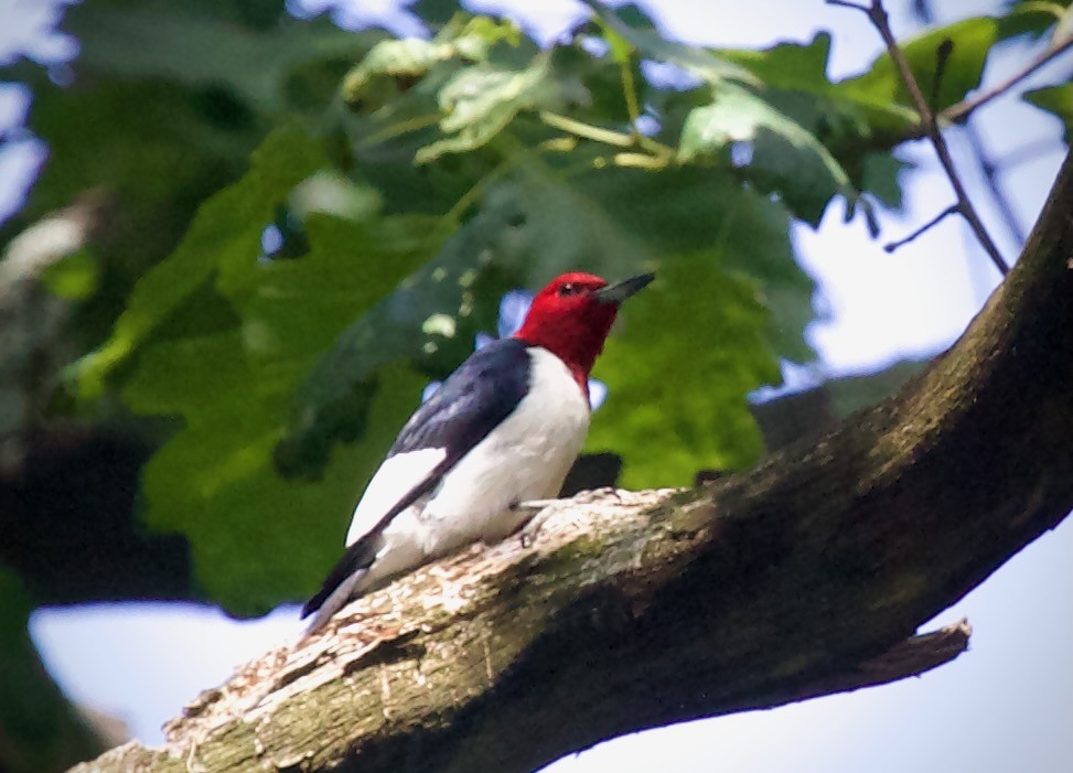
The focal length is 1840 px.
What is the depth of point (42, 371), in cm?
97.7
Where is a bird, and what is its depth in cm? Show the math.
Position in the image: (481, 443)
Endpoints: (312, 632), (640, 275)
Size in the image = sqrt((640 - 312)^2 + (632 - 275)^2) = 485 px
Actual size ≈ 21.5 cm
Depth = focal length * actual size / size in the image = 1840 * 21.5 / 485 = 81.6 cm
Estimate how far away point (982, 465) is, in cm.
62.1
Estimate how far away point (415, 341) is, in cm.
76.1
